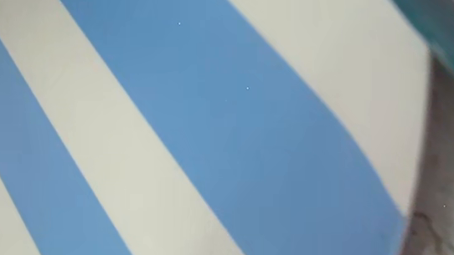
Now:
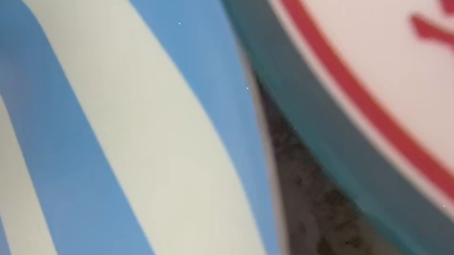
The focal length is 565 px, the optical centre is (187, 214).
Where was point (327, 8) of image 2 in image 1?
out of view
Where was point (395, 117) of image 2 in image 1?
out of view
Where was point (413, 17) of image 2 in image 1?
out of view
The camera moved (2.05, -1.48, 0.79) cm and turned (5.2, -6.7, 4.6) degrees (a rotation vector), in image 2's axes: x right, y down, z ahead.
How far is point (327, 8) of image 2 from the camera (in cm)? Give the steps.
Match in image 1: out of view, so can't triangulate
Depth ≈ 6.9 cm
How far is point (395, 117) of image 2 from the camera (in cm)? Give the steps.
Match in image 1: out of view, so can't triangulate
Depth ≈ 6.2 cm
